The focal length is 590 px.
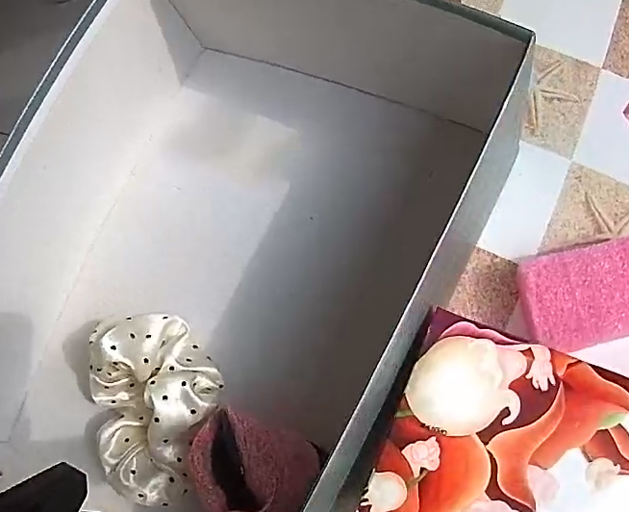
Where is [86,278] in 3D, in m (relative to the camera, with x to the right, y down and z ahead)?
(-0.134, 0.010, 0.332)

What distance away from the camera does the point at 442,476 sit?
19.9 cm

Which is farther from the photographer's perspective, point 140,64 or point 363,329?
point 140,64

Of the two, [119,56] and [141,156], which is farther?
[141,156]

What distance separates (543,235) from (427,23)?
0.12 m

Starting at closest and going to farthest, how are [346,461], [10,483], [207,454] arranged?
[346,461] → [207,454] → [10,483]

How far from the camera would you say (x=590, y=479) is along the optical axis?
184 mm

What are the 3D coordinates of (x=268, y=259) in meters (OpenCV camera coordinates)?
(-0.023, 0.002, 0.305)

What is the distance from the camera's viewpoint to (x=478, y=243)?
0.928 feet

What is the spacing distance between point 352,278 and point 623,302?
130mm

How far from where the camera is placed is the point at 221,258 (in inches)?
12.31

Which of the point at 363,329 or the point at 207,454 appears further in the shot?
the point at 363,329

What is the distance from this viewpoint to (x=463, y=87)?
10.36 inches

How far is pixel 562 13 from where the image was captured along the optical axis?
304 mm

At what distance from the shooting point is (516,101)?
21.6 centimetres

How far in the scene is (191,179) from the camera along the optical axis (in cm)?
33.1

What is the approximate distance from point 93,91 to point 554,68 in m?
0.24

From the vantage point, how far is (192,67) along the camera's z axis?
1.155 ft

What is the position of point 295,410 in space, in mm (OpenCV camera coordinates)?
(-9, 75, 281)

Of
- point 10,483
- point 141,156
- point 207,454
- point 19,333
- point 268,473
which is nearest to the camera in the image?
point 268,473

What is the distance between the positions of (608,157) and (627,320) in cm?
9.0

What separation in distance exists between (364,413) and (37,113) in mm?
205
